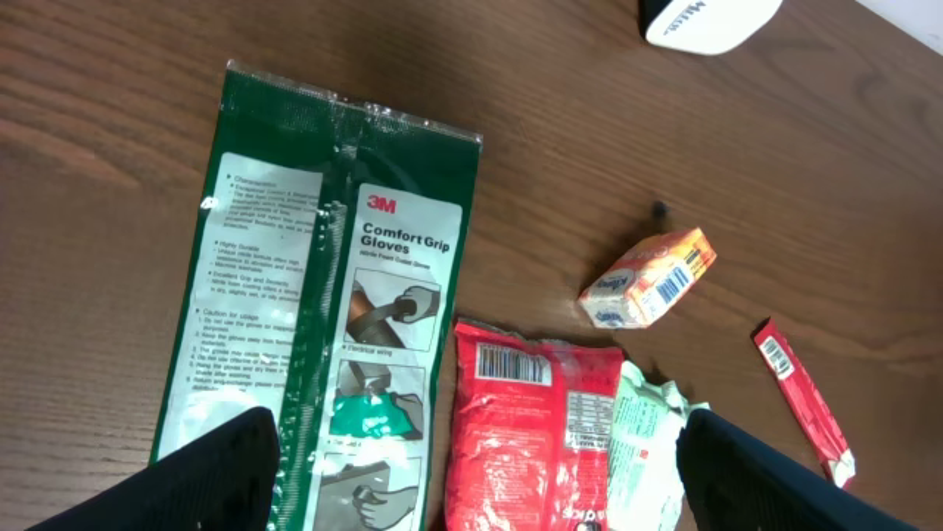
What's the depth of the green glove pack at <339, 191> in this frame in centimetres? Round it. Answer in a sentence.
The green glove pack at <339, 191> has a depth from the camera of 25 cm.
Check which of the small orange box at <656, 272> and the red stick packet at <811, 410> is farther from the camera. Answer in a sentence.
As for the small orange box at <656, 272> and the red stick packet at <811, 410>, the farther away is the red stick packet.
Along its longest axis, how long is the small orange box at <656, 272> in centimetres? Round it. Answer in a sentence.
The real-world length of the small orange box at <656, 272> comes to approximately 9 cm.
